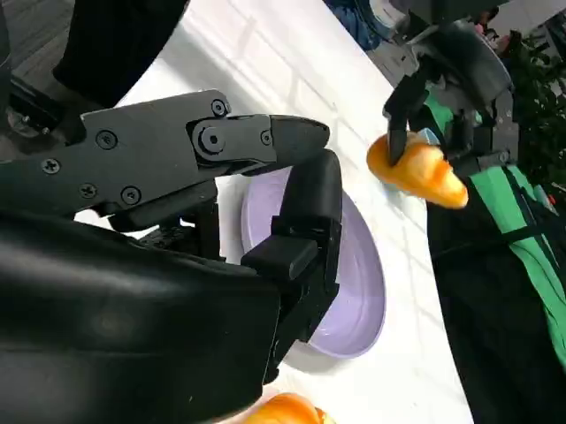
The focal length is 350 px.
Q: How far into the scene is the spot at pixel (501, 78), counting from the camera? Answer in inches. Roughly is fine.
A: 10 inches
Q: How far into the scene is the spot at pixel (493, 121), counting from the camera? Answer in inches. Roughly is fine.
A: 10 inches
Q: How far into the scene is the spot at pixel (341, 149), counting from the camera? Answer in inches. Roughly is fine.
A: 19 inches
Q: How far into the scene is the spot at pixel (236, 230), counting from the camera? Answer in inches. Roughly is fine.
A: 11 inches
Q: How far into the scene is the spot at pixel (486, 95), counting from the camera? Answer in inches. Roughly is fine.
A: 10 inches
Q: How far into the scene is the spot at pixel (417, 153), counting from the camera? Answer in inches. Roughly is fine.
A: 11 inches
